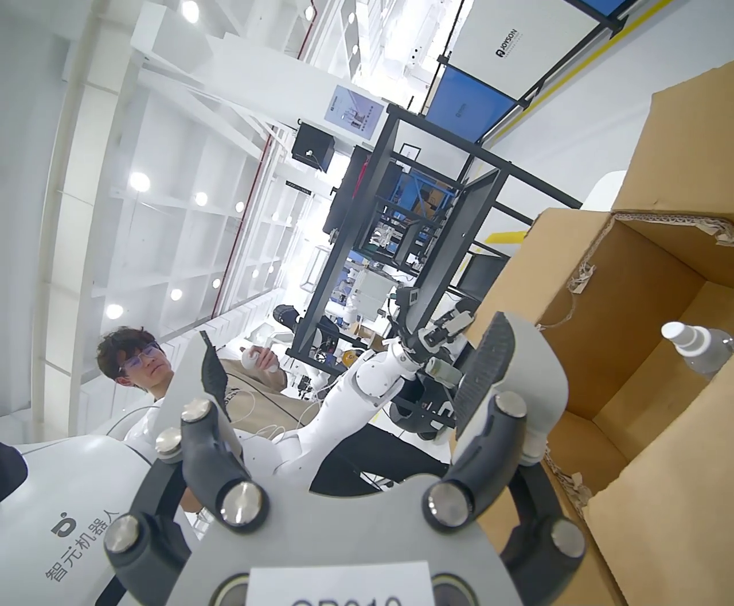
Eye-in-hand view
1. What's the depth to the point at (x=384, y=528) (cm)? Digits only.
5.6
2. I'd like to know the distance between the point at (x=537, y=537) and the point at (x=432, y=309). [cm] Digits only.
77.4
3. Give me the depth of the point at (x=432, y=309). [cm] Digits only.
81.5
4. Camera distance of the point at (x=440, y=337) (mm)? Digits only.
511
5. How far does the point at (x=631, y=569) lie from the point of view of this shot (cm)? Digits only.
14.1
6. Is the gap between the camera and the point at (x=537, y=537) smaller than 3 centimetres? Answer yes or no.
No.
